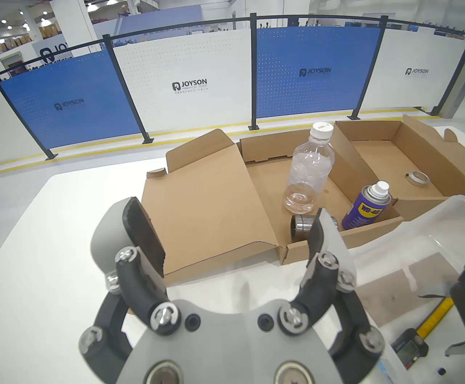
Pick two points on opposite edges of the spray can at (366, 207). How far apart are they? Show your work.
Real size ≈ 4.2 cm
Edges: (356, 198), (376, 216)
Apparent size = √((376 − 356)² + (216 − 198)²) = 27 px
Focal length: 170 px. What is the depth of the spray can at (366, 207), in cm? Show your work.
Depth = focal length × real size / apparent size = 170 × 4.2 / 27 = 26.4 cm
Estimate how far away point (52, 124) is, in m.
2.048
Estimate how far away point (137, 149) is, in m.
2.175
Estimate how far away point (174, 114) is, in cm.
214.5
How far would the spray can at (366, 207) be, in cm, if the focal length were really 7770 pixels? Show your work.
Depth = focal length × real size / apparent size = 7770 × 4.2 / 27 = 1208.7 cm
